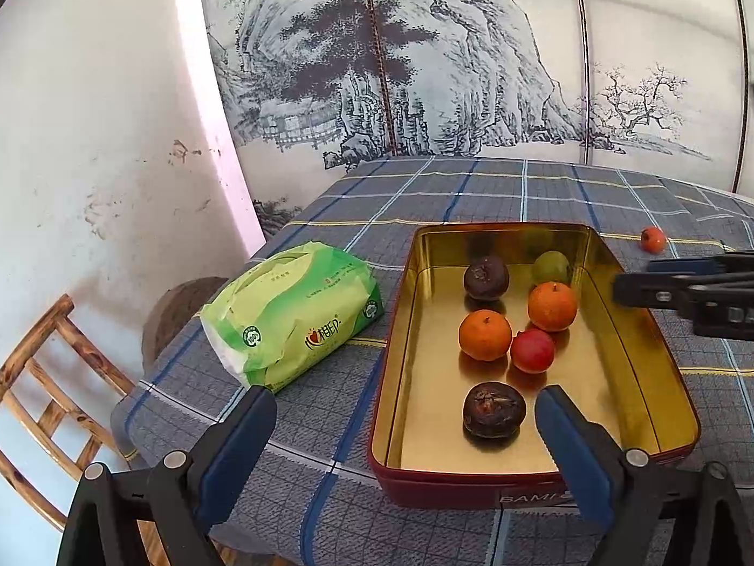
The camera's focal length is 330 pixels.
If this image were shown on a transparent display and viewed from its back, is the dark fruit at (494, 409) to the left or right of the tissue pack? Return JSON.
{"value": "left"}

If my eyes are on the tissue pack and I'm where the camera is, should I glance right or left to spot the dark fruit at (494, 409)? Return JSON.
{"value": "right"}

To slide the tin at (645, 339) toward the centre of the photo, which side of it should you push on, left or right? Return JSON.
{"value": "right"}

